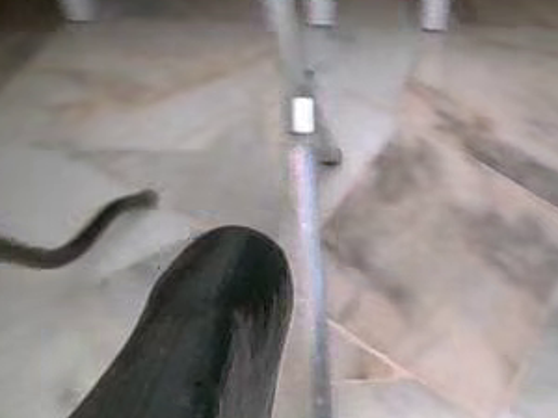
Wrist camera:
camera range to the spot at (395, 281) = 0.921 meters.
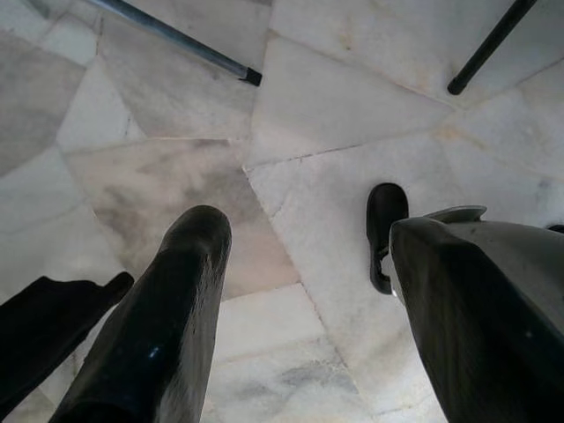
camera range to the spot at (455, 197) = 0.610 meters.
